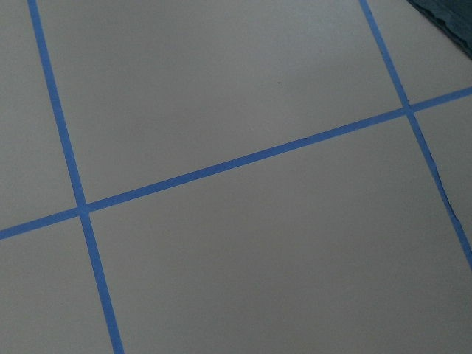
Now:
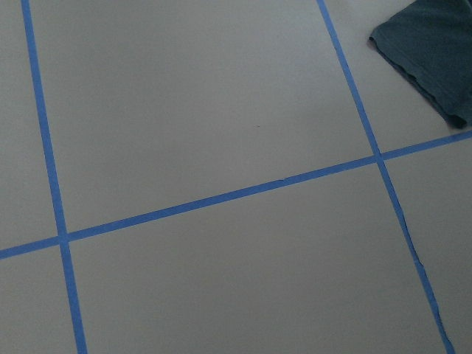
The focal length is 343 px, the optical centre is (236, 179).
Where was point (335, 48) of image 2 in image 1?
out of view
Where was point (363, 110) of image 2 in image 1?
[389, 60]
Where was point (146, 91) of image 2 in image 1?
[157, 52]
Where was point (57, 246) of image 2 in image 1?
[78, 218]
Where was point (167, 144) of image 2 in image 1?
[184, 106]
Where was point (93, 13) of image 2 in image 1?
out of view
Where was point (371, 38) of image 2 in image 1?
out of view
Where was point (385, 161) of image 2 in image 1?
[415, 113]
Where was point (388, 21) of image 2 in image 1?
out of view
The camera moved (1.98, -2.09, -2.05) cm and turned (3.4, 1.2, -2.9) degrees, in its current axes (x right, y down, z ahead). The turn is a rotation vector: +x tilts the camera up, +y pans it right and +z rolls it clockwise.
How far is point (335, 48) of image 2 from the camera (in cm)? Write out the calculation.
In image 1: out of view, so can't triangulate
Estimated depth ≈ 48.4 cm
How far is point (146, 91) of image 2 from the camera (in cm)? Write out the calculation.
In image 1: (157, 52)
Lens distortion: small
Corrected for the turn = (157, 52) rotated by (-3.4, -1.2, 2.9) degrees = (157, 70)
Parallax in y = 70 − 91 = -21 px
Pixels from centre = 70 − 179 = -109 px
Depth = (focal length × move down − pixels from centre × move ahead) / parallax = (343 × (-2.09) − (-109) × (-2.05)) / (-21) = (-716.87 − 223.45) / (-21) = -940.32 / (-21) = 44.8 cm
